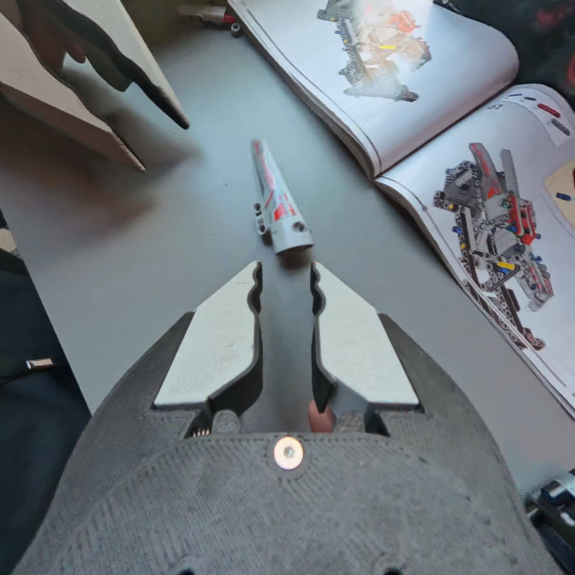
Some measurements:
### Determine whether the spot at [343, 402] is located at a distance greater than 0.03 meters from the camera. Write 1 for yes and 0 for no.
1

